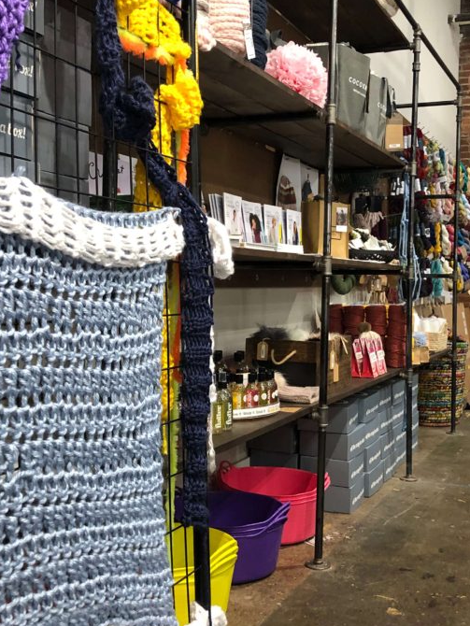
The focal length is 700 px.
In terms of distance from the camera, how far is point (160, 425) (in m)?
1.24

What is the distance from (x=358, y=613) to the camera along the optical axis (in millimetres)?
2172

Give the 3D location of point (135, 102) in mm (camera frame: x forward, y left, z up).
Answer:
(1151, 163, 346)

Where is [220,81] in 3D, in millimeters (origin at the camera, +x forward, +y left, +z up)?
(2207, 44, 734)

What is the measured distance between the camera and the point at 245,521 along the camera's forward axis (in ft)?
8.11

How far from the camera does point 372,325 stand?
3.77m

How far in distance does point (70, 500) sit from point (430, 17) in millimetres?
6156

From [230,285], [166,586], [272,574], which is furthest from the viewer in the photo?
[230,285]

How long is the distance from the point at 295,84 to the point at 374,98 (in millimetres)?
925

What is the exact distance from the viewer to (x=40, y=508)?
98 centimetres

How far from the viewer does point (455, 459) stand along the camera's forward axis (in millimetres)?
4004

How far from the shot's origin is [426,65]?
5.86m

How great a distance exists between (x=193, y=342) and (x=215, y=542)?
81 cm

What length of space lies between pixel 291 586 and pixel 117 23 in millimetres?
1896

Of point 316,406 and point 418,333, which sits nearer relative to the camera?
point 316,406

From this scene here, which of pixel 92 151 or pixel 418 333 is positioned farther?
pixel 418 333

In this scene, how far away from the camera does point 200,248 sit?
133 cm

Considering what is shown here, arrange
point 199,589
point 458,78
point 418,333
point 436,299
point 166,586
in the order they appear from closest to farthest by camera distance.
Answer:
point 166,586 → point 199,589 → point 418,333 → point 436,299 → point 458,78

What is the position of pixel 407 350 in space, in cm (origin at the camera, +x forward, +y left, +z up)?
(367, -92, -20)

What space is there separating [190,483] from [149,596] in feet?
0.73

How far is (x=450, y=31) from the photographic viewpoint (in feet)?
22.8

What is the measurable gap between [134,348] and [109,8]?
55cm

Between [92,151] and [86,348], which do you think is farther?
[92,151]
